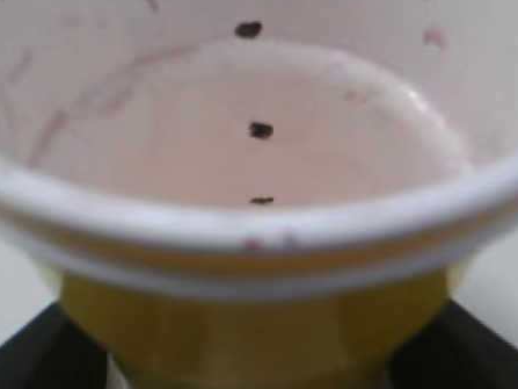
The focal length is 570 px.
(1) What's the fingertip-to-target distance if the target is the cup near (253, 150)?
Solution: about 1.6 inches
